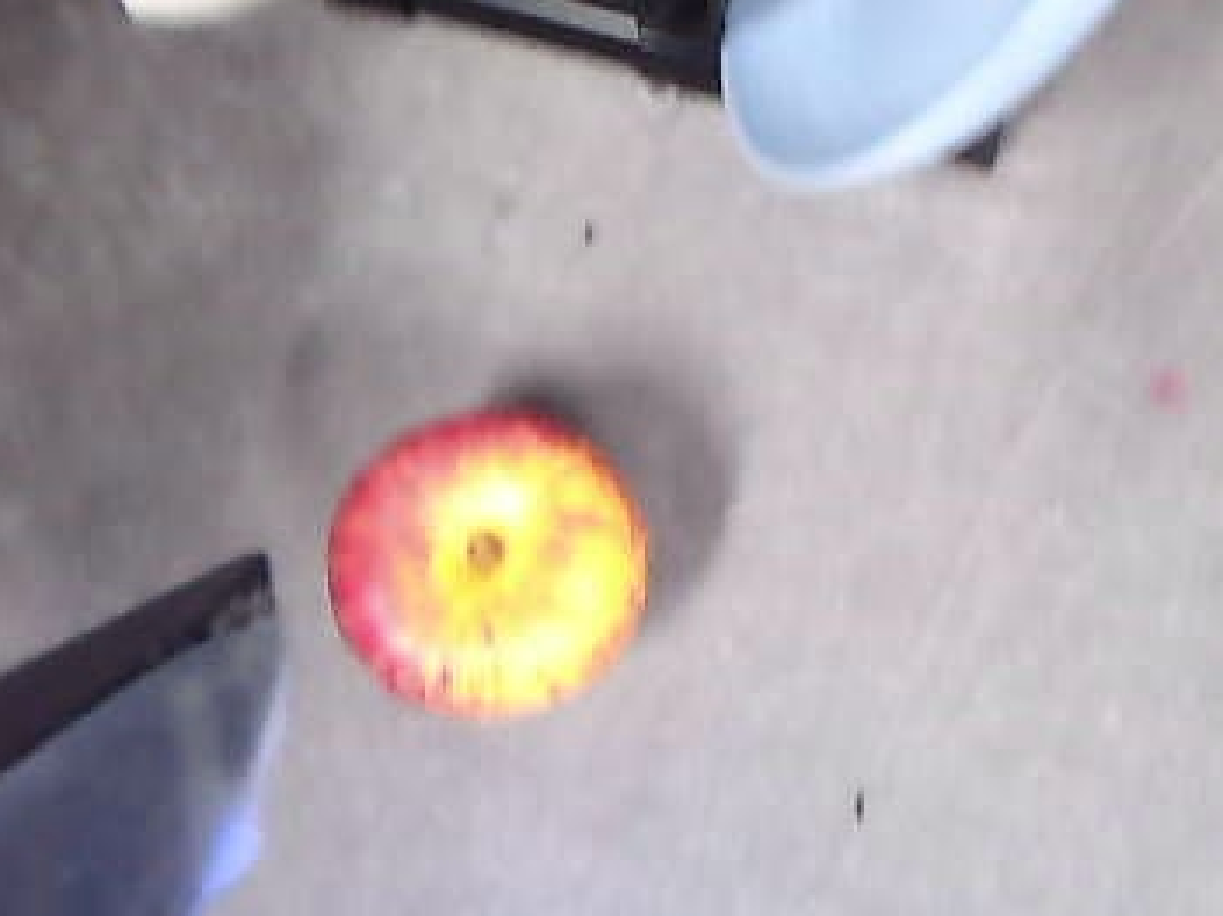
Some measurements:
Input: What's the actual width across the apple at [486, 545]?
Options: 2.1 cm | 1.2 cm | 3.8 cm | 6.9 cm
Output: 6.9 cm
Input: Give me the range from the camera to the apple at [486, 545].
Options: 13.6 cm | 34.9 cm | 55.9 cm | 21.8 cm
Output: 34.9 cm
